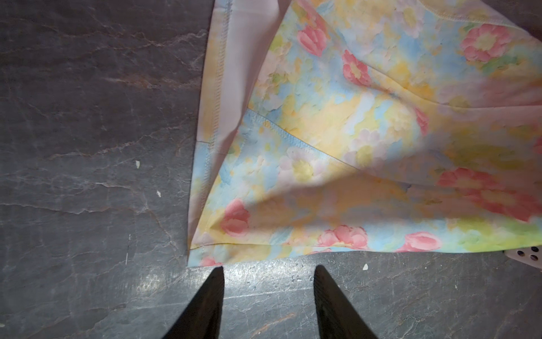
is the cloth at (382, 152) more right than the gripper fingers yes
how far in front of the tool tip is the cloth at (382, 152), along the approach
(Unit: centimeters) 12.8 cm
